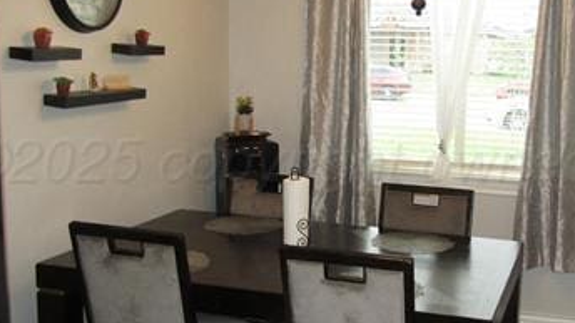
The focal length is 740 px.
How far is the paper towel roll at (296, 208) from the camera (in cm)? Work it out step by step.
Edge pixels: (296, 170), (296, 246)
Actual size: about 31.0 cm
Size in the image = 246 - 170 = 76 px
Distance from the camera = focal length * actual size / size in the image = 740 * 31.0 / 76 = 301.8 cm
